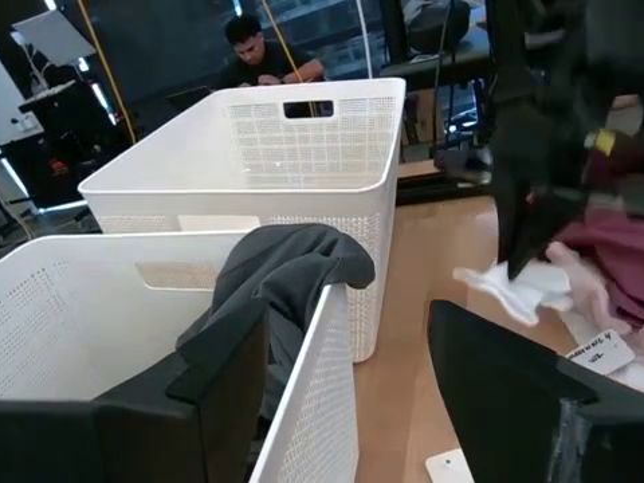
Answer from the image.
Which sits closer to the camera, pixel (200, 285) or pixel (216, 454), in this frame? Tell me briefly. Pixel (200, 285) and pixel (216, 454) differ in depth, and the closer of them is pixel (216, 454).
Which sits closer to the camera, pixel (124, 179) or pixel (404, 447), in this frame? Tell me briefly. Pixel (124, 179) and pixel (404, 447) differ in depth, and the closer of them is pixel (404, 447).
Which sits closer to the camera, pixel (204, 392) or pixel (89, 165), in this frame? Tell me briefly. Pixel (204, 392) and pixel (89, 165) differ in depth, and the closer of them is pixel (204, 392).
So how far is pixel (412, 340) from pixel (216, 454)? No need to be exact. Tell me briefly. The real-world distance between pixel (412, 340) and pixel (216, 454) is approximately 44 cm.
